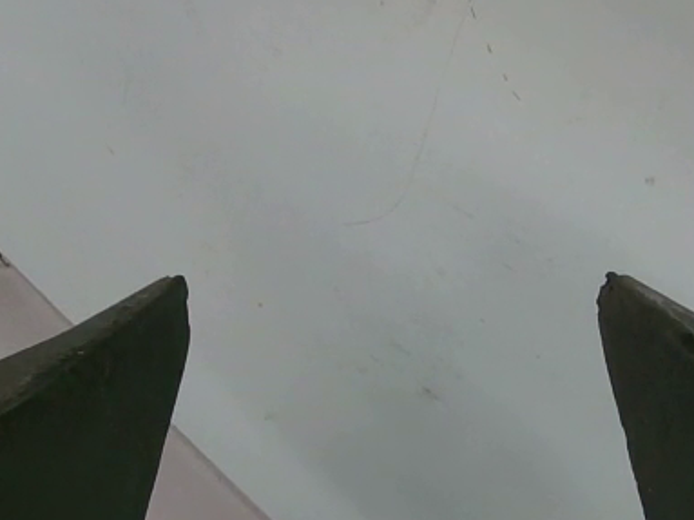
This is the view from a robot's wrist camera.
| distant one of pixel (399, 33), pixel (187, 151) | pixel (187, 151) |
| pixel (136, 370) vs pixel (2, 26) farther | pixel (2, 26) |
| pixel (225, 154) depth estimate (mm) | 445 |
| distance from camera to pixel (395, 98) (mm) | 363 |
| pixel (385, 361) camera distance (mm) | 408 |
